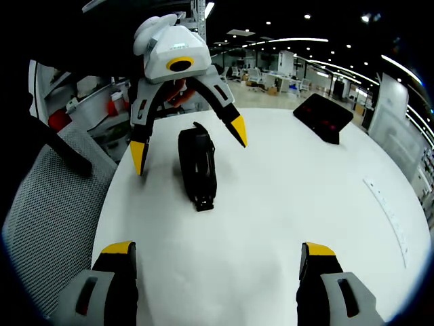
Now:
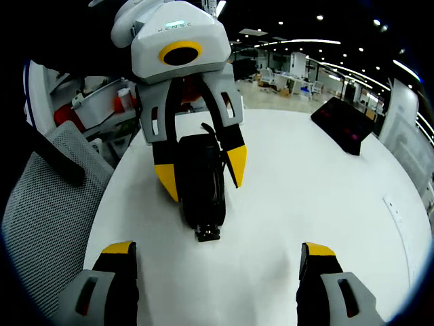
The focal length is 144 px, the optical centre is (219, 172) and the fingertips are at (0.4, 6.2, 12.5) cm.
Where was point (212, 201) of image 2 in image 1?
[207, 177]
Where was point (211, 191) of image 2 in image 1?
[205, 168]
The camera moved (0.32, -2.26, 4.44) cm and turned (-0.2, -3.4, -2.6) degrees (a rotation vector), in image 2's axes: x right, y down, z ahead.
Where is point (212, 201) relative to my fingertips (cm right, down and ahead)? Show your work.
In image 1: (207, 177)
Lens distortion: small
With the camera's turn undone = (207, 177) rotated by (0.2, 3.4, 2.6) degrees = (215, 176)
Shift in y = 176 − 201 = -25 px
Pixels from centre = 176 − 172 = 4 px
Depth = (focal length × move down − pixels from centre × move ahead) / shift = (144 × (-2.26) − 4 × 4.44) / (-25) = (-325.44 − 17.76) / (-25) = -343.2 / (-25) = 13.7 cm
Right of the camera = (x − centre x) × depth / focal length = (212 − 219) × 13.7 / 144 = -0.7 cm
Down from the camera = (y − centre y) × depth / focal length = (201 − 172) × 13.7 / 144 = 2.8 cm
Offset = (right, down, depth) − fingertips = (-0.7, 2.8, 13.7) − (0.4, 6.2, 12.5) = (-1.1, -3.4, 1.2) cm
Would closing now pinch that exact spot? no
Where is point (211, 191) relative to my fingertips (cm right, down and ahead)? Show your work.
In image 1: (205, 168)
Lens distortion: small
With the camera's turn undone = (205, 168) rotated by (0.2, 3.4, 2.6) degrees = (214, 167)
Shift in y = 167 − 191 = -24 px
Pixels from centre = 167 − 172 = -5 px
Depth = (focal length × move down − pixels from centre × move ahead) / shift = (144 × (-2.26) − (-5) × 4.44) / (-24) = (-325.44 − (-22.2)) / (-24) = -303.24 / (-24) = 12.6 cm
Right of the camera = (x − centre x) × depth / focal length = (211 − 219) × 12.6 / 144 = -0.7 cm
Down from the camera = (y − centre y) × depth / focal length = (191 − 172) × 12.6 / 144 = 1.7 cm
Offset = (right, down, depth) − fingertips = (-0.7, 1.7, 12.6) − (0.4, 6.2, 12.5) = (-1.1, -4.5, 0.1) cm
Would closing now pinch that exact spot? no
